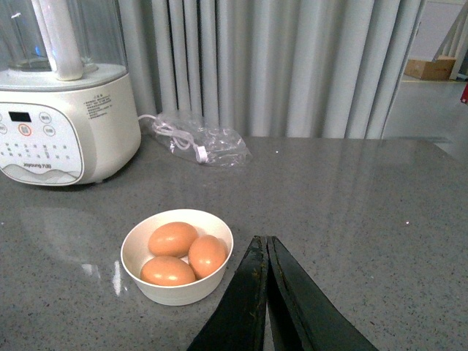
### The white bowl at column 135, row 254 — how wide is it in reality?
11.7 centimetres

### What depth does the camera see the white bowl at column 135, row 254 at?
32.3 centimetres

